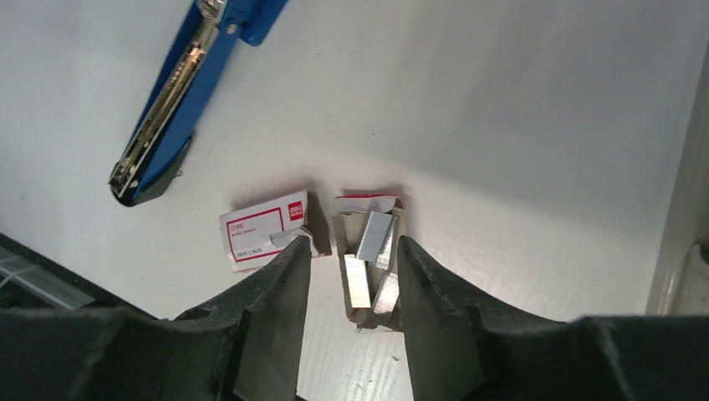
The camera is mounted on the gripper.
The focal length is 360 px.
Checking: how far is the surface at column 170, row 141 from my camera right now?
218 mm

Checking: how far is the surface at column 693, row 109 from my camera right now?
144 mm

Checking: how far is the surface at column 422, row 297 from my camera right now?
87 mm

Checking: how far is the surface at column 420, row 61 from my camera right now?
177 mm

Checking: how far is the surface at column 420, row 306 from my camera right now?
90 mm

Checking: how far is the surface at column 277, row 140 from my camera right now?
216 mm

